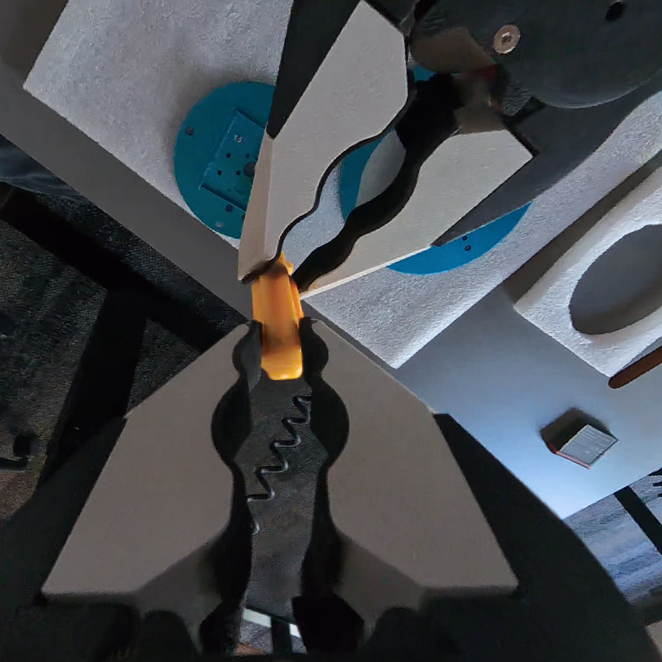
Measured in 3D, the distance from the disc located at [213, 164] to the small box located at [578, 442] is 394 mm.
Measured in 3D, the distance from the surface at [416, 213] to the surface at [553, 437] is 369 mm.
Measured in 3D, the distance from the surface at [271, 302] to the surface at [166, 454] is 87 mm.
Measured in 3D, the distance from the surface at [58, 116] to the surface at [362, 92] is 177 mm.
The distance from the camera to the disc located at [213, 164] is 247 mm.
